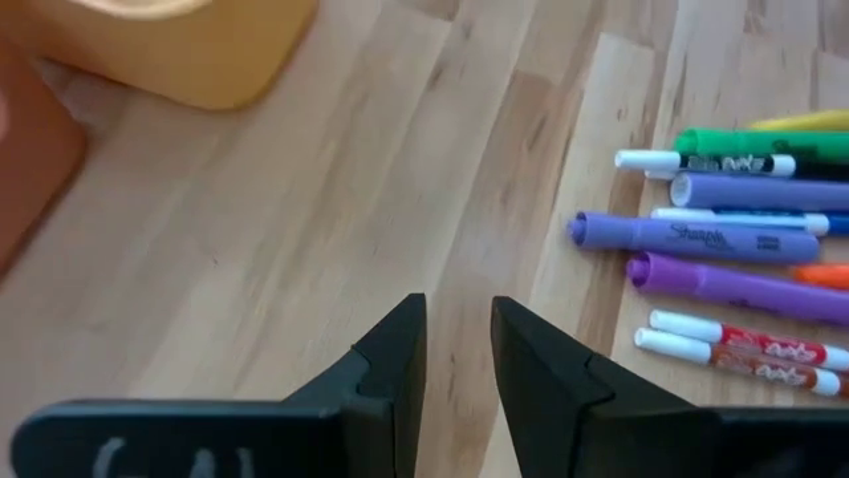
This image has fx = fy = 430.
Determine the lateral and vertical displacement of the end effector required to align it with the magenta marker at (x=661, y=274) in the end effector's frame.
It's 4 in to the right and 1 in down in the gripper's frame.
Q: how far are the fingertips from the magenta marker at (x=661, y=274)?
Estimated at 5 in.
